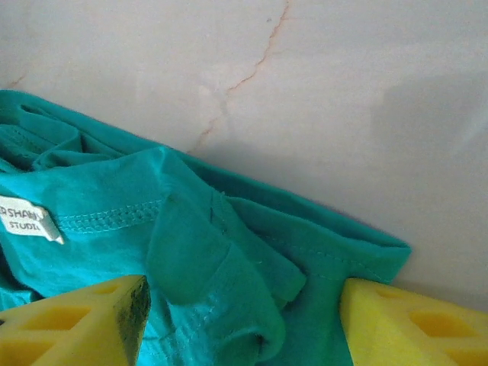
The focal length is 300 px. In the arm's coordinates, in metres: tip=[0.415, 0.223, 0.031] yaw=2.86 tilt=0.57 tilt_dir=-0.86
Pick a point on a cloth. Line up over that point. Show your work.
Cloth: at (246, 262)
Going straight down, the gripper lands at: (246, 290)
Gap right in the image ≈ 0.004 m
Gap up in the image ≈ 0.014 m
Image right, in the arm's axes = (cos(yaw), sin(yaw)) = (cos(2.86), sin(2.86)) = (-0.961, 0.278)
Image up, in the arm's axes = (-sin(yaw), cos(yaw)) = (-0.278, -0.961)
Move = gap right × image right + gap up × image up = 0.004 × (-0.961, 0.278) + 0.014 × (-0.278, -0.961) = (-0.008, -0.012) m
New position = tip + move = (0.415, 0.223) + (-0.008, -0.012) = (0.407, 0.211) m
Length of the move = √((-0.008)² + (-0.012)²) = 0.014 m
Lined up before the move (within 0.02 m)? 0.014 < 0.02, so yes
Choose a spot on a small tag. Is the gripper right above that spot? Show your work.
Small tag: at (23, 219)
Going straight down, the gripper lands at: (246, 290)
Gap right in the image ≈ -0.080 m
Gap up in the image ≈ 0.017 m
Image right, in the arm's axes = (cos(yaw), sin(yaw)) = (cos(2.86), sin(2.86)) = (-0.961, 0.278)
Image up, in the arm's axes = (-sin(yaw), cos(yaw)) = (-0.278, -0.961)
Move = gap right × image right + gap up × image up = -0.080 × (-0.961, 0.278) + 0.017 × (-0.278, -0.961) = (0.072, -0.039) m
New position = tip + move = (0.415, 0.223) + (0.072, -0.039) = (0.487, 0.184) m
Length of the move = √(0.072² + (-0.039)²) = 0.082 m
Lined up (within 0.02 m)? 0.082 ≥ 0.02, so no
